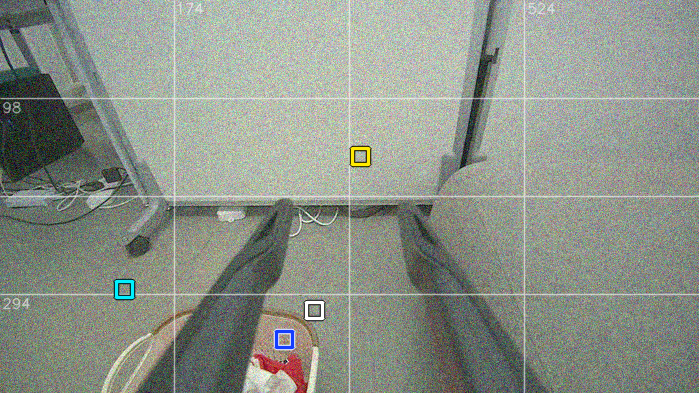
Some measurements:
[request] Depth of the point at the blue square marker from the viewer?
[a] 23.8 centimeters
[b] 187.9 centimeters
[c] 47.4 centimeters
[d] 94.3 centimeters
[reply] c
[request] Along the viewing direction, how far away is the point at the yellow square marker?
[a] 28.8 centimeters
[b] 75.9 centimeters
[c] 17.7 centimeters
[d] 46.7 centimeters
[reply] b
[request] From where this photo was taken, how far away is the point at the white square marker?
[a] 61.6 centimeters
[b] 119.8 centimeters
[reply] a
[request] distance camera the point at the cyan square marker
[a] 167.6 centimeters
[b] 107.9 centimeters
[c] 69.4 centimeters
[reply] c
